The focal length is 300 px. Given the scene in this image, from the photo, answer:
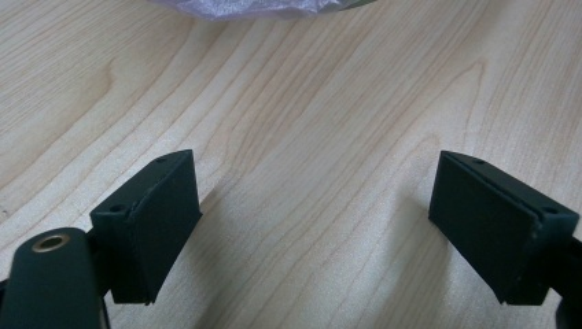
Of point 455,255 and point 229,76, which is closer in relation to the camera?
point 455,255

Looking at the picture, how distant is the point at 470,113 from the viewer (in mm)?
120

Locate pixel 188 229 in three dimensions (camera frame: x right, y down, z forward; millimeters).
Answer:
(-30, 19, 88)

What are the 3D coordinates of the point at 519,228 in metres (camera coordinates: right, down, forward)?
(0.048, 0.014, 0.062)

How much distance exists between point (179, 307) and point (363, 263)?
0.06 m

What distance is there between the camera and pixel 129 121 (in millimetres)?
117

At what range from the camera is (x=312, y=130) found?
11.6 cm

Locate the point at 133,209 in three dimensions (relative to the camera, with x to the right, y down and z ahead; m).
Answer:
(-0.033, 0.009, 0.062)

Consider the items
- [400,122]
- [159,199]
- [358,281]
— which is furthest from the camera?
[400,122]

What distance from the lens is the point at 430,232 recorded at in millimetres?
98

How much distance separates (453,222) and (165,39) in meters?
0.14

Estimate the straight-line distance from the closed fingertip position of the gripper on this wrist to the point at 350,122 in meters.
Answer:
0.03

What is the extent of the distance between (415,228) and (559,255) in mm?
41

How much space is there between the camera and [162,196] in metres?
0.07

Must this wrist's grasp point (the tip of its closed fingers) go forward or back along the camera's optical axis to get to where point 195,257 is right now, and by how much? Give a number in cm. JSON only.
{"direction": "back", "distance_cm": 1.7}

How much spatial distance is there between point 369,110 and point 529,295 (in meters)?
0.08

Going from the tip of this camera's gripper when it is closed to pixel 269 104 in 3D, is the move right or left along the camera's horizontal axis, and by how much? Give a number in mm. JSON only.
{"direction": "left", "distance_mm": 19}

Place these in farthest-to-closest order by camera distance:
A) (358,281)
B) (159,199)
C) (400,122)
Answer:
(400,122) > (358,281) > (159,199)

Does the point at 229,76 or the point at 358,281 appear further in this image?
the point at 229,76

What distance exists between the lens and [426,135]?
0.12 m

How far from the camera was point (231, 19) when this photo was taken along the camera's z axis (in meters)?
0.14

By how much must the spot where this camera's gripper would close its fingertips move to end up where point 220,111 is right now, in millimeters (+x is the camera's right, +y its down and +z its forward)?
(-39, -28, 7)

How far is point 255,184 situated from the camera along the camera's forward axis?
0.11 metres

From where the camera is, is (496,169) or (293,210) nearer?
(496,169)

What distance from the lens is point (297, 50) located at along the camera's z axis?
13.4 cm

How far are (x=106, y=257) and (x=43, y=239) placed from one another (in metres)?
0.01

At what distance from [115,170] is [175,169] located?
0.04m
